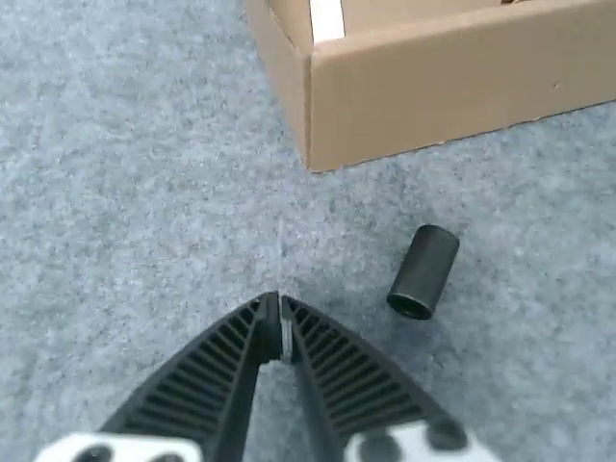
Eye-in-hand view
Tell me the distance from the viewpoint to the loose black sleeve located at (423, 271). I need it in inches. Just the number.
6.5
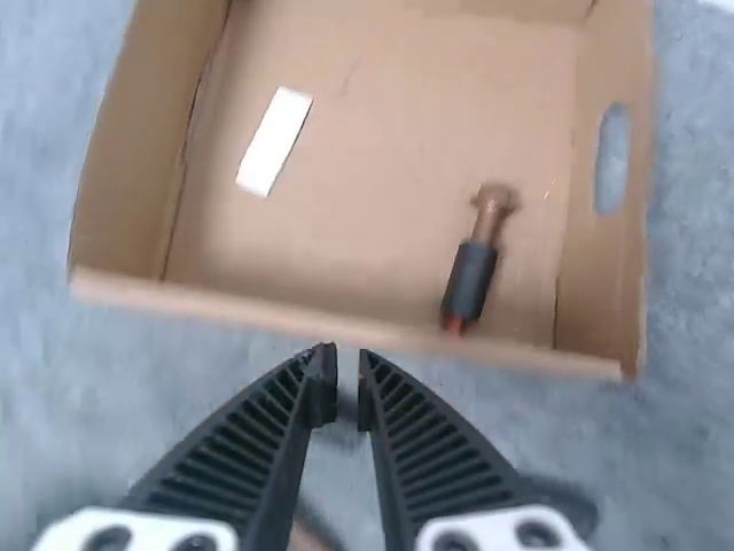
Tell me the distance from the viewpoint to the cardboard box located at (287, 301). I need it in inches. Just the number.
9.3
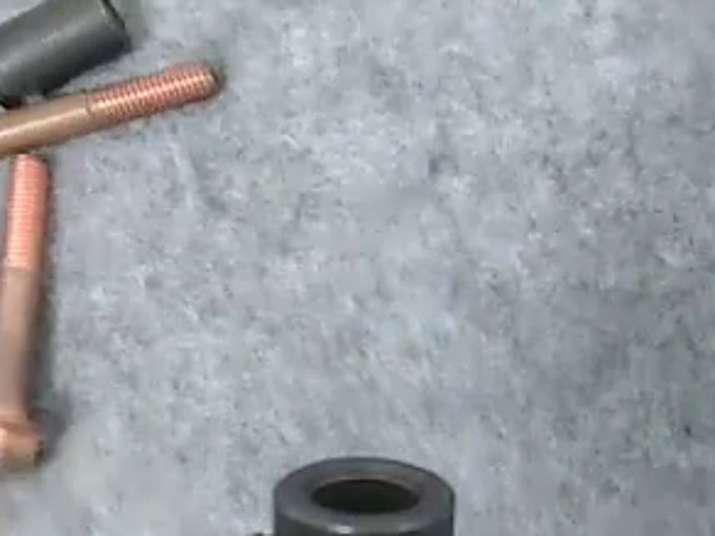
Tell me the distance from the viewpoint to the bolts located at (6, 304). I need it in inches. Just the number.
10.1
